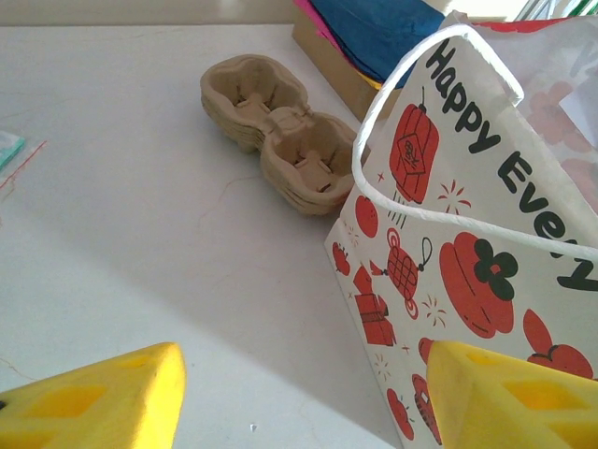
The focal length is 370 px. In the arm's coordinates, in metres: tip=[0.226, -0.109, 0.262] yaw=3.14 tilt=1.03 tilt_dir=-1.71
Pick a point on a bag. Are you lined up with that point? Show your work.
Bag: pixel (476, 267)
Going straight down, the gripper lands at: (239, 428)
Offset right in the image ≈ 0.104 m
Offset up in the image ≈ 0.062 m
Image right, in the arm's axes = (cos(yaw), sin(yaw)) = (cos(3.14), sin(3.14)) = (-1.000, 0.002)
Image up, in the arm's axes = (-sin(yaw), cos(yaw)) = (-0.002, -1.000)
Move = offset right * image right + offset up * image up = 0.104 * (-1.000, 0.002) + 0.062 * (-0.002, -1.000) = (-0.104, -0.062) m
New position = tip + move = (0.226, -0.109) + (-0.104, -0.062) = (0.122, -0.171) m
Distance to move = sqrt((-0.104)^2 + (-0.062)^2) = 0.121 m
Lined up (within 0.02 m)? 0.121 >= 0.02, so no
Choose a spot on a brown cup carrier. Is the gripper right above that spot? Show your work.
Brown cup carrier: pixel (254, 98)
Going straight down, the gripper lands at: (239, 428)
Offset right in the image ≈ -0.014 m, ignoring height (the point only appears right of the landing spot because of the viewpoint)
Offset up in the image ≈ 0.352 m
Image right, in the arm's axes = (cos(yaw), sin(yaw)) = (cos(3.14), sin(3.14)) = (-1.000, 0.002)
Image up, in the arm's axes = (-sin(yaw), cos(yaw)) = (-0.002, -1.000)
Move = offset right * image right + offset up * image up = -0.014 * (-1.000, 0.002) + 0.352 * (-0.002, -1.000) = (0.013, -0.352) m
New position = tip + move = (0.226, -0.109) + (0.013, -0.352) = (0.239, -0.461) m
Distance to move = sqrt(0.013^2 + (-0.352)^2) = 0.352 m
Lined up (within 0.02 m)? 0.352 >= 0.02, so no
